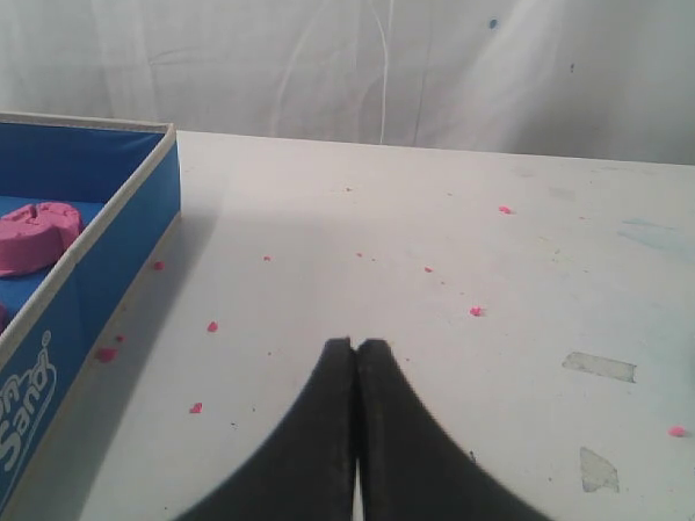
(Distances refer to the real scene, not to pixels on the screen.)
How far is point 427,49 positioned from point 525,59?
0.395 feet

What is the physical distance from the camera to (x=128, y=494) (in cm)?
29.4

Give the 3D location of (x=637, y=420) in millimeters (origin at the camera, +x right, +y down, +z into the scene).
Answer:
(180, 99, 364)

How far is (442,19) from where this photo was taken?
67.0cm

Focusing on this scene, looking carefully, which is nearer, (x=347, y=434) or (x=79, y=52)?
(x=347, y=434)

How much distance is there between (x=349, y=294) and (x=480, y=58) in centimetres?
40.6

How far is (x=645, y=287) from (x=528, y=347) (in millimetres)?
155

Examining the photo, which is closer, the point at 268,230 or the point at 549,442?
the point at 549,442

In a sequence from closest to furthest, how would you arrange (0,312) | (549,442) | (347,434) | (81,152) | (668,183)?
(347,434)
(549,442)
(0,312)
(81,152)
(668,183)

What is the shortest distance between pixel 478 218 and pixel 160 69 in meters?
0.457

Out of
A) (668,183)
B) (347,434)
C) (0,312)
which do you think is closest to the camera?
(347,434)

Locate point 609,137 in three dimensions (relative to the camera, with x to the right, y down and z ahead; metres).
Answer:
(0.346, -0.162, 0.750)

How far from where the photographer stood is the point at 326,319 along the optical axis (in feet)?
1.370

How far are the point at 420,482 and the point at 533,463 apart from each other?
290 millimetres

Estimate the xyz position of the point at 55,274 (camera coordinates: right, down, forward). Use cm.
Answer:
(-14.9, 0.7, 29.6)

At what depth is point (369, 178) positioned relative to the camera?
0.631 m

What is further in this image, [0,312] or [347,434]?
[0,312]

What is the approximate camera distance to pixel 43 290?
0.935 feet

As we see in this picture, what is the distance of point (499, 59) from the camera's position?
0.695 metres

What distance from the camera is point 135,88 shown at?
752 mm

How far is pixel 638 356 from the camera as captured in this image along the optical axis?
414 mm

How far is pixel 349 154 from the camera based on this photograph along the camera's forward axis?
68.5cm

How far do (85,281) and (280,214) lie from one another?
23.4 centimetres
